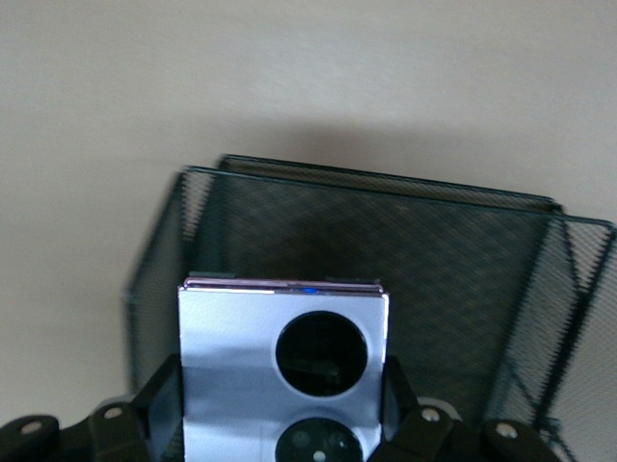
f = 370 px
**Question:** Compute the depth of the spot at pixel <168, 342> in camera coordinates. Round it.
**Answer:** 21 cm.

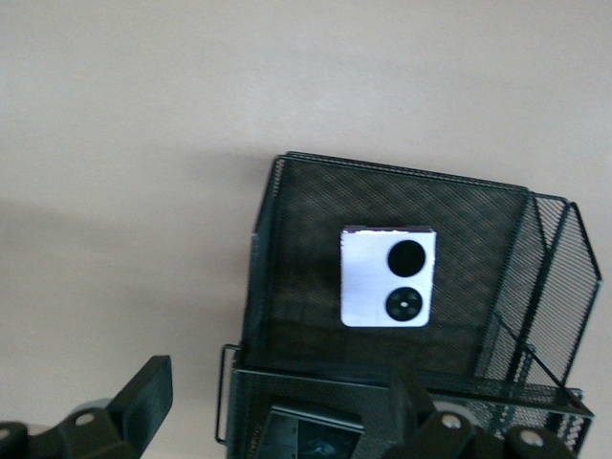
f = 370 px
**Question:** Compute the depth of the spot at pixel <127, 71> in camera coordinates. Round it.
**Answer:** 34 cm.

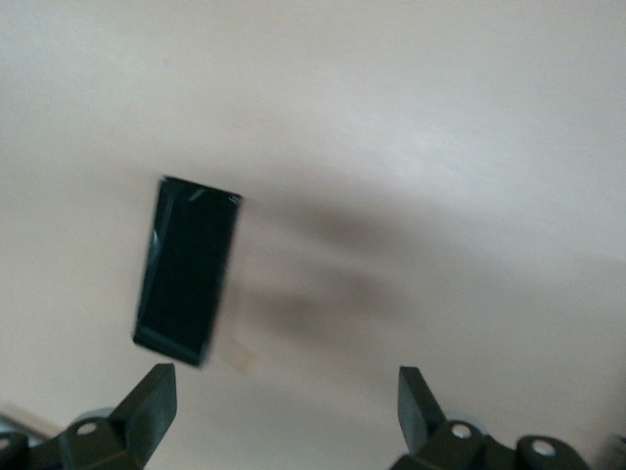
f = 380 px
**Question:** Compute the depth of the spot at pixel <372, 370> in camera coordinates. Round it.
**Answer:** 32 cm.

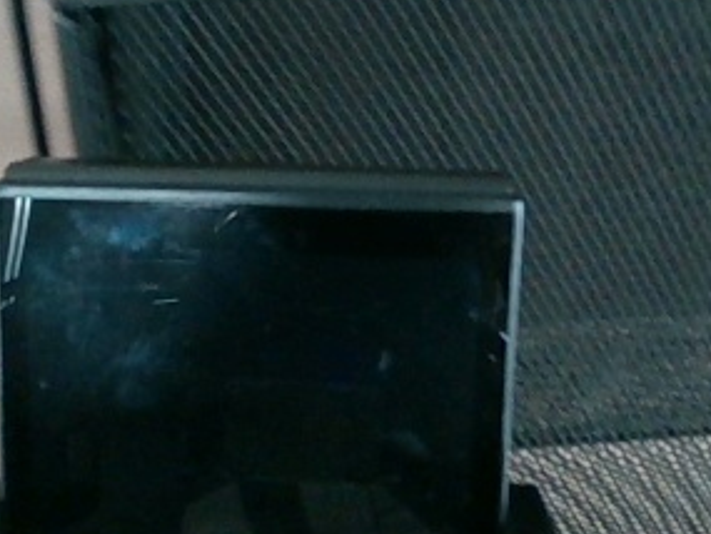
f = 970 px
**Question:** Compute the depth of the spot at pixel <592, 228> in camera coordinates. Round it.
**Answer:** 37 cm.

